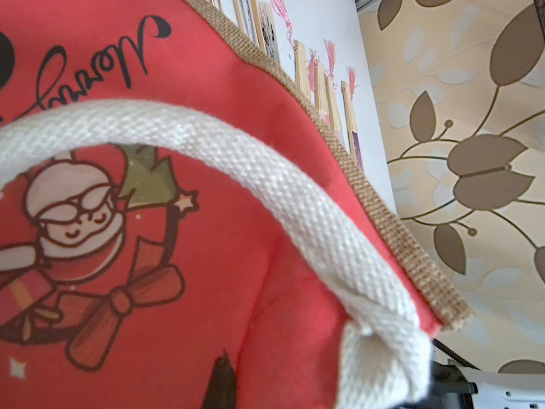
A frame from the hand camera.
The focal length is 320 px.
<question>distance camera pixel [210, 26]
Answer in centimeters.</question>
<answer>around 18.5 centimeters</answer>
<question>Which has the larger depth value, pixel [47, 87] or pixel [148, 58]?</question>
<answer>pixel [148, 58]</answer>
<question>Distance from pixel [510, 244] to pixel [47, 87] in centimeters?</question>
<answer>around 82.0 centimeters</answer>
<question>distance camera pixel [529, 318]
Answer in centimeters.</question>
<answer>around 68.7 centimeters</answer>
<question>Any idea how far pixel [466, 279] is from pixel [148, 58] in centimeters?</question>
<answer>around 80.2 centimeters</answer>
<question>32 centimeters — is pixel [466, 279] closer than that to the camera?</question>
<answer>nope</answer>
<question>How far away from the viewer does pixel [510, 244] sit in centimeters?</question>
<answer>around 69.7 centimeters</answer>
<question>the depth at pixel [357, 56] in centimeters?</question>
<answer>around 76.3 centimeters</answer>
